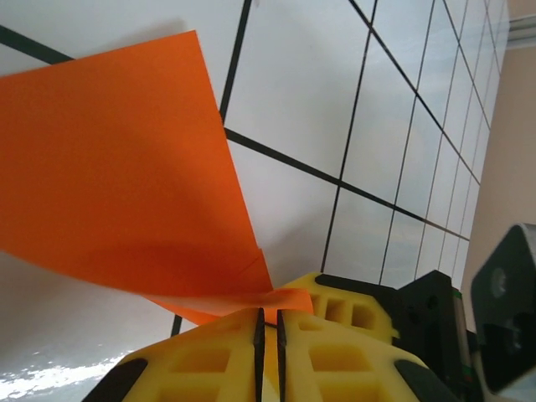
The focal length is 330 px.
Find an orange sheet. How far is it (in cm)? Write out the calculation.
Pixel: (121, 196)
Edges: (100, 54), (162, 304)
Size in the image = √((162 − 100)² + (304 − 54)²) = 258 px
Physical size ≈ 8.2 cm
Depth = focal length × physical size / size in the image = 330 × 8.2 / 258 = 10.5 cm
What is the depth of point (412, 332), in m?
0.139
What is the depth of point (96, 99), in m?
0.092
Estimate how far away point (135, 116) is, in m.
0.101
